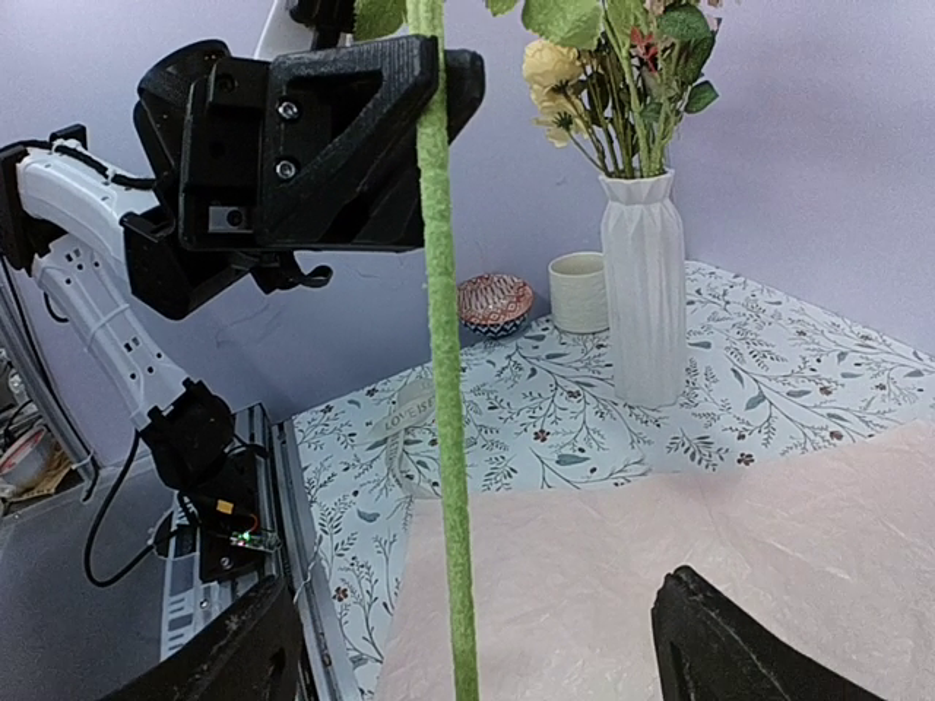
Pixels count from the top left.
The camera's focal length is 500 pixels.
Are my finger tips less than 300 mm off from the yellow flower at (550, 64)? no
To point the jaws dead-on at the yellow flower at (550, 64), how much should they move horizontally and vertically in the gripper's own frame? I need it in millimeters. It's 72 mm right and 150 mm up in the gripper's frame.
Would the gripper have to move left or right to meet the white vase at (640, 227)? Right, no doubt.
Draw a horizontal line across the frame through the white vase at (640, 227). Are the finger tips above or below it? The finger tips appear below the white vase at (640, 227) in the frame.
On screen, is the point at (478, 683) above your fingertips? No.
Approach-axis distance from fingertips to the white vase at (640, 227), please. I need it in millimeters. It's 353 mm.
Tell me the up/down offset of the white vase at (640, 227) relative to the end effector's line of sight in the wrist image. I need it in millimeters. Jog 9 mm up.
